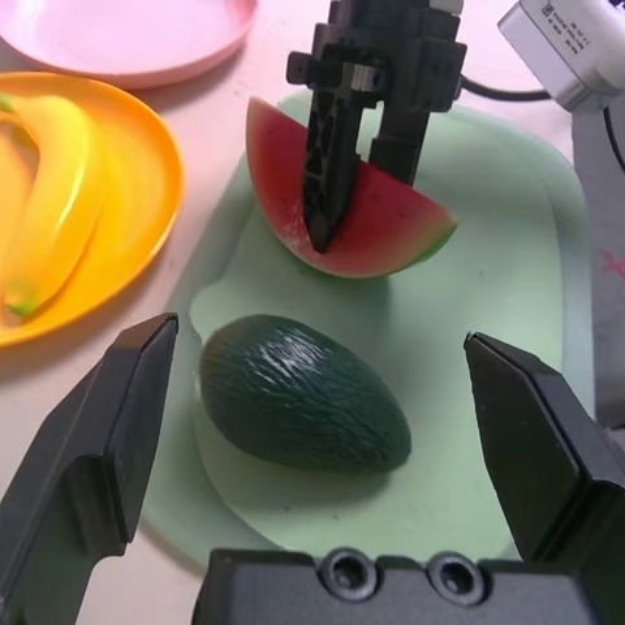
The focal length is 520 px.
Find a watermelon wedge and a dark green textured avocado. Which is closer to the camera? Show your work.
Watermelon wedge: pixel (393, 228), depth ~ 24.0 cm
Dark green textured avocado: pixel (289, 396), depth ~ 18.8 cm
Comparison: 18.8 < 24.0
Answer: dark green textured avocado
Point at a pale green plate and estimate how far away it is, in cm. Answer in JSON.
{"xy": [509, 279], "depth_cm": 29.3}
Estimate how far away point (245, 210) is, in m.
0.315
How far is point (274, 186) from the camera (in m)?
0.274
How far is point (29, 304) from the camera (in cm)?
25.6
